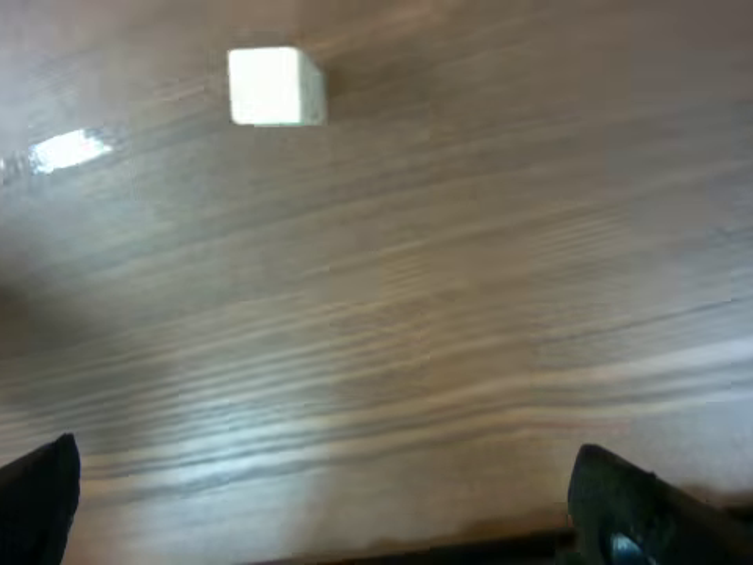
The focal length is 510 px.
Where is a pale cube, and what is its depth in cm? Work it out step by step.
Pixel: (275, 87)
Edges: (275, 48), (279, 126)
Size in pixels = √((279 − 275)² + (126 − 48)²) = 78 px
Real size ≈ 3.2 cm
Distance from the camera = focal length × real size ÷ size in pixels = 510 × 3.2 ÷ 78 = 20.9 cm
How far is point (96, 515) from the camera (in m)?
0.425
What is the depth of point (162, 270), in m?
0.350
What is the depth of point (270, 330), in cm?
35.1
